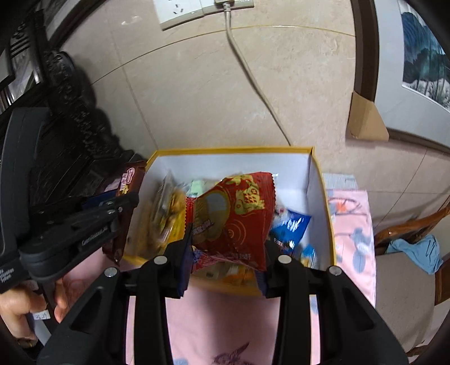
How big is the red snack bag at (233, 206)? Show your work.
True span ≈ 5.0 cm
Opposite edges: (226, 260), (238, 175)
Span in pixels = √((238 − 226)² + (260 − 175)²) = 86 px
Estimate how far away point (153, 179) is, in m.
0.352
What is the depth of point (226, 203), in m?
0.094
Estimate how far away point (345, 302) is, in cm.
4.7
